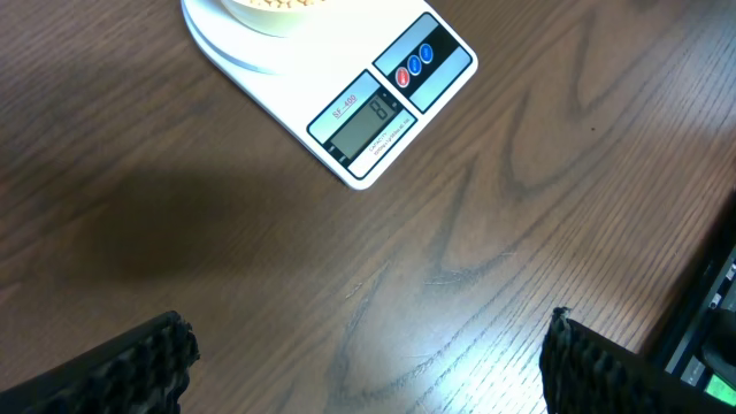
how far do the fingers have to go forward to get to the scale at (344,93)
In cm, please.
21.5

Tell me which way, left or right, the TCP should go for the scale at (344,93).
left

In the wrist camera, up or down from the end effector centerline, how far is the scale at (344,93), in cm? Positive means up.
2.6

